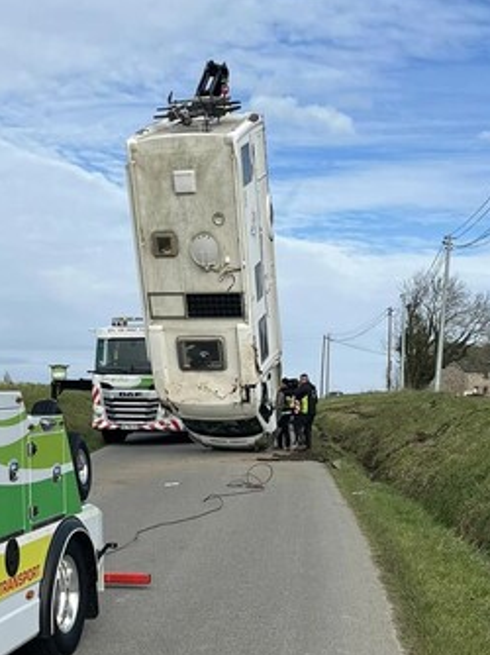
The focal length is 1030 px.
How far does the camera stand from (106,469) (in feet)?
62.4

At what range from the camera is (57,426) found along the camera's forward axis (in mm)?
6748

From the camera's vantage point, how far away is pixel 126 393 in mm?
23479

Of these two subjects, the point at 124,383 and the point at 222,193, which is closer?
the point at 222,193

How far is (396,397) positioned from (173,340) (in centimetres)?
2065

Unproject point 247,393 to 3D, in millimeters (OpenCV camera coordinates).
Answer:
(43, 1135, 17631)

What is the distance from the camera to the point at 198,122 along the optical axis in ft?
52.1

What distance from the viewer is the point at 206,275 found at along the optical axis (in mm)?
16318

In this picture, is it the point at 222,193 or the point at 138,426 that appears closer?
the point at 222,193

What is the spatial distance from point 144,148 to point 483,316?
59586mm

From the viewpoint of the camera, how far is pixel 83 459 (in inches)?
290

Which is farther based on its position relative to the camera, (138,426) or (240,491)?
(138,426)

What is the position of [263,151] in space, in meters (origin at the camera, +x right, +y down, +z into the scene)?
(0.27, -2.76, 17.15)

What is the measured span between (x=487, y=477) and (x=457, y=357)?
60754 mm

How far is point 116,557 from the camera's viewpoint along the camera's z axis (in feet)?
33.4

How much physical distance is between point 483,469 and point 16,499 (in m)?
9.71

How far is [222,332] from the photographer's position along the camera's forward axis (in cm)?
1690

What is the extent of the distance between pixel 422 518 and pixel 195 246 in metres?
5.50

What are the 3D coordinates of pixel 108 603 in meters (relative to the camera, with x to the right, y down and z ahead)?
(-1.10, 2.23, 8.10)

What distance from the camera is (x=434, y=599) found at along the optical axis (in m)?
8.05

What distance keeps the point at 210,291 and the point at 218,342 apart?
100cm
